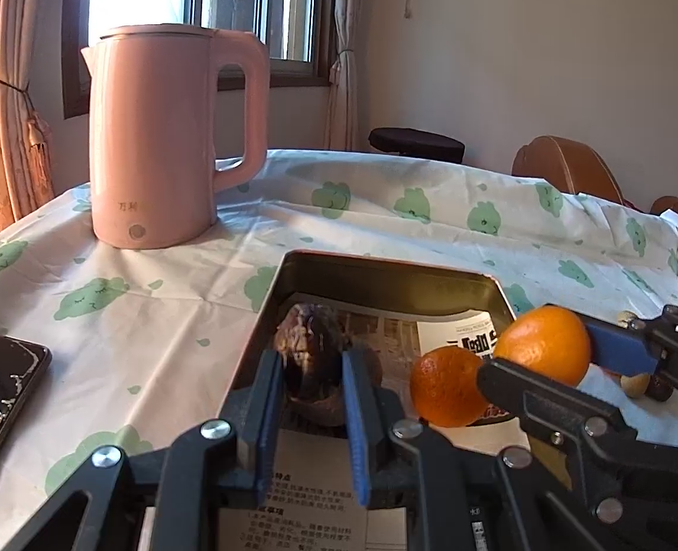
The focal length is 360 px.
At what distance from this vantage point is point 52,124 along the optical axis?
67.1 cm

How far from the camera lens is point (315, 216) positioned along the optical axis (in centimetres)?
38.6

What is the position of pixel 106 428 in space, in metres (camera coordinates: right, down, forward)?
(-0.120, 0.082, 0.149)

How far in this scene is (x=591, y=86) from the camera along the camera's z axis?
1776 millimetres

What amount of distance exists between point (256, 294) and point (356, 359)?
170 millimetres

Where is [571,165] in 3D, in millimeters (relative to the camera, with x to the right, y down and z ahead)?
(959, -440, 1208)

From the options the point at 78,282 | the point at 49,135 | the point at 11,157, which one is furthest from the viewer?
the point at 49,135

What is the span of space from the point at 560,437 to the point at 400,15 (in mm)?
2729

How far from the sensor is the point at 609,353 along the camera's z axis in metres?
0.110

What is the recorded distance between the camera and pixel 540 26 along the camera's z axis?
1727 millimetres

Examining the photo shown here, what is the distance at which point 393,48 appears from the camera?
2182 mm

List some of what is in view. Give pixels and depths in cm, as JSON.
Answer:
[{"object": "dark wrinkled fruit", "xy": [308, 332], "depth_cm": 11.9}, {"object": "metal tray", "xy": [385, 270], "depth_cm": 24.6}, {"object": "pink kettle", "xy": [172, 134], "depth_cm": 28.5}]

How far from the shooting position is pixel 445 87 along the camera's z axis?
219.8cm

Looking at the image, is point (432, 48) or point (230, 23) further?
point (432, 48)

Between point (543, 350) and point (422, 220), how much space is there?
30.5 centimetres

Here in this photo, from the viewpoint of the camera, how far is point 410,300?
10.19 inches

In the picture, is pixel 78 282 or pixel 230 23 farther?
pixel 230 23

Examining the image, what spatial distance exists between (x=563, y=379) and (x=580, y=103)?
2679mm
